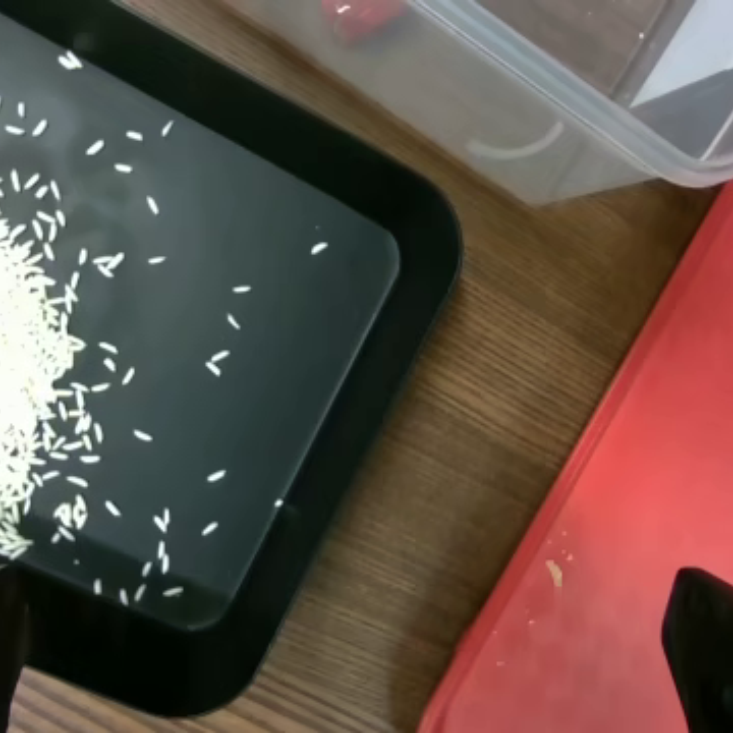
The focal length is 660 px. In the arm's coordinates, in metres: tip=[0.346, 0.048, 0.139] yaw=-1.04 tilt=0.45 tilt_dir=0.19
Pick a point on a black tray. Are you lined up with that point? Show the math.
Black tray: pixel (172, 654)
Spot straight below the gripper: (285, 445)
Error right in the image ≈ -0.039 m
Error up in the image ≈ -0.071 m
Image right, in the arm's axes = (cos(yaw), sin(yaw)) = (cos(-1.04), sin(-1.04)) = (0.506, -0.862)
Image up, in the arm's axes = (-sin(yaw), cos(yaw)) = (0.862, 0.506)
Move = error right * image right + error up * image up = -0.039 * (0.506, -0.862) + (-0.071) * (0.862, 0.506) = (-0.081, -0.002) m
New position = tip + move = (0.346, 0.048) + (-0.081, -0.002) = (0.265, 0.046) m
Length of the move = sqrt((-0.081)^2 + (-0.002)^2) = 0.081 m
Lined up (within 0.02 m)? 0.081 >= 0.02, so no
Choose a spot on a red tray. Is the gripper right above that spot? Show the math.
Red tray: pixel (683, 487)
Spot straight below the gripper: (285, 445)
Error right in the image ≈ 0.163 m
Error up in the image ≈ -0.020 m
Image right, in the arm's axes = (cos(yaw), sin(yaw)) = (cos(-1.04), sin(-1.04)) = (0.506, -0.862)
Image up, in the arm's axes = (-sin(yaw), cos(yaw)) = (0.862, 0.506)
Move = error right * image right + error up * image up = 0.163 * (0.506, -0.862) + (-0.020) * (0.862, 0.506) = (0.065, -0.151) m
New position = tip + move = (0.346, 0.048) + (0.065, -0.151) = (0.411, -0.103) m
Length of the move = sqrt(0.065^2 + (-0.151)^2) = 0.164 m
Lined up (within 0.02 m)? 0.164 >= 0.02, so no
